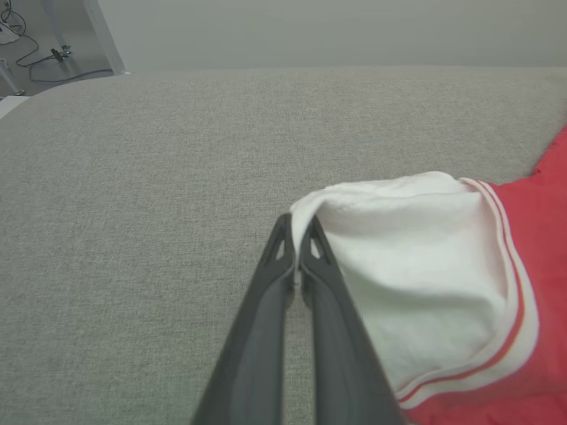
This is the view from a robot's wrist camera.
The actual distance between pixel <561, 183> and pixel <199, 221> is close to 28 centimetres.
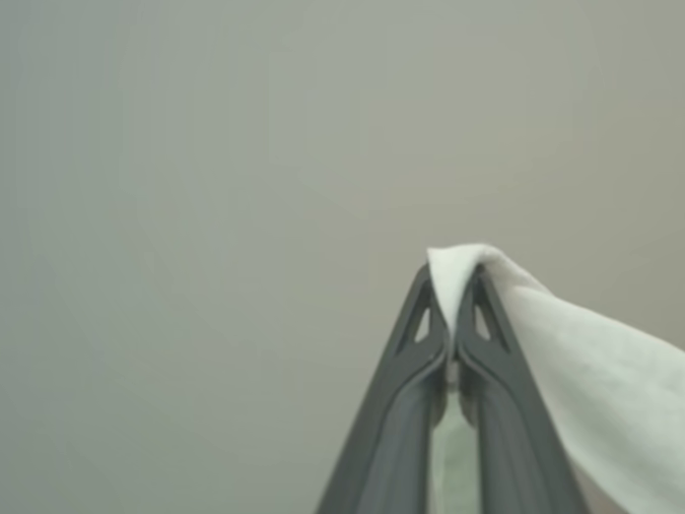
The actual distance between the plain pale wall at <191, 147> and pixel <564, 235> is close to 33 centimetres.
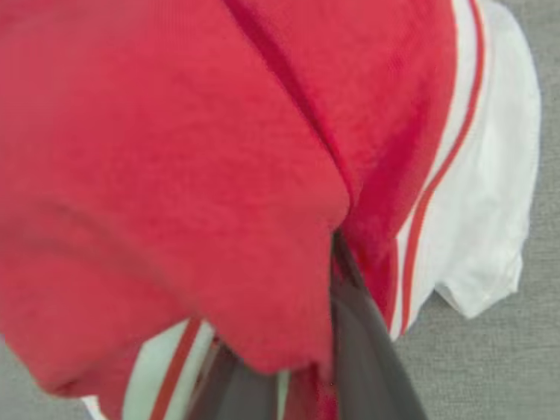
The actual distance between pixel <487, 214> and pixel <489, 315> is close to 5 centimetres.
